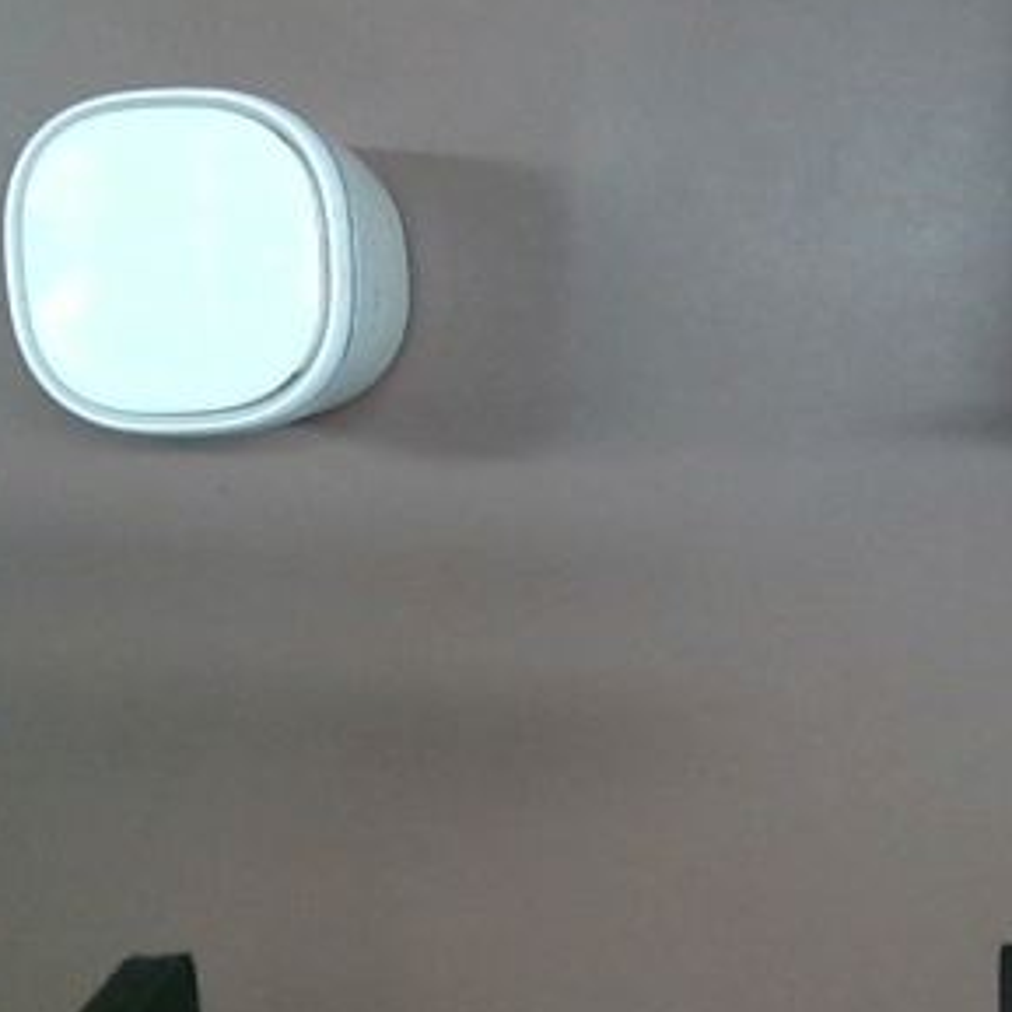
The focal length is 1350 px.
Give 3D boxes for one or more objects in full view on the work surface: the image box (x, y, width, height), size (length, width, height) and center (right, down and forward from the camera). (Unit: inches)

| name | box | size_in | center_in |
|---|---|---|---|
| white plastic container | [4, 88, 406, 350] | [5.3, 5.0, 5.5] | [-4.4, -4.0, 23.4] |

